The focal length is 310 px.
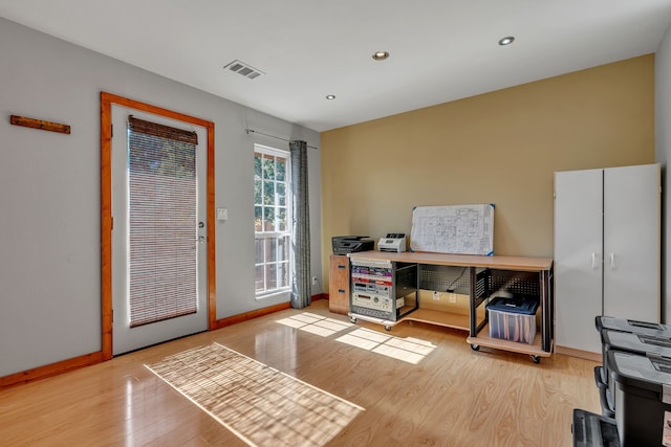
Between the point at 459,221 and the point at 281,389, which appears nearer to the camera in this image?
the point at 281,389

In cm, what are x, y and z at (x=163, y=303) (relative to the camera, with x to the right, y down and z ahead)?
(-168, 78, 300)

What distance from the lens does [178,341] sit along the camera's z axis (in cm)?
305

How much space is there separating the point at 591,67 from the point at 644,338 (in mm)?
2789

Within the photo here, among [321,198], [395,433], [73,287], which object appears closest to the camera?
[395,433]

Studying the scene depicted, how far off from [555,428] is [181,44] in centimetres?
362

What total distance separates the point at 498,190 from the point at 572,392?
1940 mm

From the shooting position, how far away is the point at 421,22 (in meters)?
2.22

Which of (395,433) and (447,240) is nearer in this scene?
(395,433)

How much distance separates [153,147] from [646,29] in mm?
4173

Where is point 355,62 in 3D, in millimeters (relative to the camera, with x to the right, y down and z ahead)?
(183, -1444, 2756)

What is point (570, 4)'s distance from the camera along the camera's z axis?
6.65 feet

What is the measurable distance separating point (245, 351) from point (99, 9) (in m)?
2.82

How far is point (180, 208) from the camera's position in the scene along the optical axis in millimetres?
3145

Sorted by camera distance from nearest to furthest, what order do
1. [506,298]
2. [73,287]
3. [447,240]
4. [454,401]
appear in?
[454,401] → [73,287] → [506,298] → [447,240]

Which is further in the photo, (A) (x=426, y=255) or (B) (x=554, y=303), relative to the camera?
(A) (x=426, y=255)

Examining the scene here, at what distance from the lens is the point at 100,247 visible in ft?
8.55

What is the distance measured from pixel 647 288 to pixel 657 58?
1.89 m

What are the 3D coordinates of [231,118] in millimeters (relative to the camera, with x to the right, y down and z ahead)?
(-1225, -1231, 3619)

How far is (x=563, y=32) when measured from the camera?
2332 mm

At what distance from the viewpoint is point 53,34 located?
2.35 metres

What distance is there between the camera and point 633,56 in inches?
105

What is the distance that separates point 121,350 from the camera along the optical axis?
8.90 ft
